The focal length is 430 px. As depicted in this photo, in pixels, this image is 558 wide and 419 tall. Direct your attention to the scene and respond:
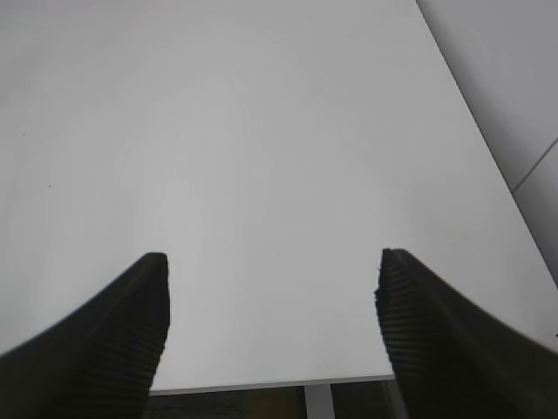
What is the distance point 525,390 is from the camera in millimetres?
60

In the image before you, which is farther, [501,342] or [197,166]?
[197,166]

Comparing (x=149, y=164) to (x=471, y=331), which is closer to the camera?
(x=471, y=331)

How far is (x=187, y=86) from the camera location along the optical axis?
508 mm

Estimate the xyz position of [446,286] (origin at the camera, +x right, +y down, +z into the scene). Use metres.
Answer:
(0.037, 0.021, 0.097)

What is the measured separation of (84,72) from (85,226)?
0.221 meters

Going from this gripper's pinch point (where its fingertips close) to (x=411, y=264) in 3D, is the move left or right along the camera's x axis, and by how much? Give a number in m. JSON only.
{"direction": "right", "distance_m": 0.033}

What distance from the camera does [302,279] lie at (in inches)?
14.62

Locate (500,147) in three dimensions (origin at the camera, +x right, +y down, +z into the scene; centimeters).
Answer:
(26.3, -5.5, 51.9)

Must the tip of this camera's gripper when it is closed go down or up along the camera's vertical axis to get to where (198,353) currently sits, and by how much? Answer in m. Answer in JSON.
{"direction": "down", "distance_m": 0.097}

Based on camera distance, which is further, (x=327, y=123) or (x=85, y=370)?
(x=327, y=123)

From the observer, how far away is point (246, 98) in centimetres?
50.3

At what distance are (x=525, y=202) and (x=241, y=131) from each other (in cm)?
32.6

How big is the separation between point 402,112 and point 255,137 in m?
0.177

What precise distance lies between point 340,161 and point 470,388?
38.9 centimetres

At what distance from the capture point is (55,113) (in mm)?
471

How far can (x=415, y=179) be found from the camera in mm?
444

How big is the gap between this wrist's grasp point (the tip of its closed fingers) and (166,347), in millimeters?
246

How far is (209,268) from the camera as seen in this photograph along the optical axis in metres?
0.372

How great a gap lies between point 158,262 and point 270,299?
0.859 feet

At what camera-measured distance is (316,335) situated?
1.127 feet

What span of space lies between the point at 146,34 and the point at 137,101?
128mm

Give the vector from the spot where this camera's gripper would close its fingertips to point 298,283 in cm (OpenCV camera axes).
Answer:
(1.6, 5.2, 24.8)

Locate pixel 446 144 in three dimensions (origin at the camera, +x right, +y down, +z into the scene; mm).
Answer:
(183, -54, 476)

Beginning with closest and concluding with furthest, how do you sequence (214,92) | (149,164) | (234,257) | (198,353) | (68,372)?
(68,372) → (198,353) → (234,257) → (149,164) → (214,92)

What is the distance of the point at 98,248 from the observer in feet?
1.240

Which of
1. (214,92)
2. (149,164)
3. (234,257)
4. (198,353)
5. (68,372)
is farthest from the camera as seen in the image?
(214,92)
